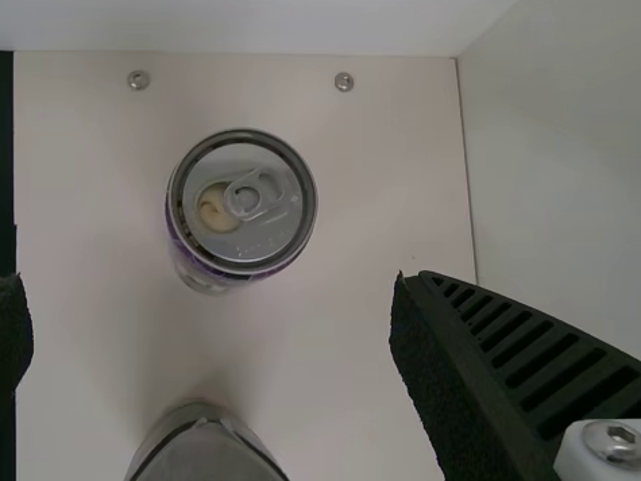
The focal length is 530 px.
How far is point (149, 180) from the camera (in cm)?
34.0
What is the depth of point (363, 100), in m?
0.36
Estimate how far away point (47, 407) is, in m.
0.32
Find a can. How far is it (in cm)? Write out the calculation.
Position in the image: (240, 207)
Endpoints: (169, 232), (312, 179)
Span in pixels = √((312 − 169)² + (232 − 179)²) = 153 px
True span ≈ 5.6 cm
Depth = focal length × true span / span in pixels = 530 × 5.6 / 153 = 19.4 cm
